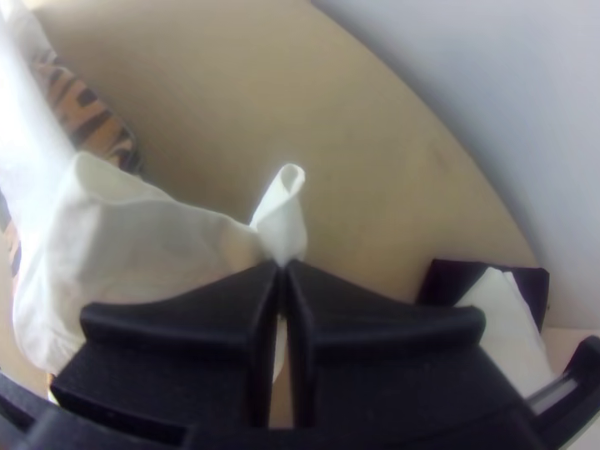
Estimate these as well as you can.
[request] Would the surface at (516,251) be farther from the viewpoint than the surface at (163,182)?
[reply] yes
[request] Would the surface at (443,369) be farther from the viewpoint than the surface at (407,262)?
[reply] no
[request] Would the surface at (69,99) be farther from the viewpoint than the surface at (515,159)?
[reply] no
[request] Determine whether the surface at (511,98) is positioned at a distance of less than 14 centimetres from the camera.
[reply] no
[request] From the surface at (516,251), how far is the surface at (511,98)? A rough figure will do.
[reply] 19 centimetres
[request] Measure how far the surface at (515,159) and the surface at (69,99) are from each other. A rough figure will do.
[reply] 55 centimetres
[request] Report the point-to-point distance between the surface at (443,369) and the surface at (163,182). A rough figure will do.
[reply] 22 centimetres
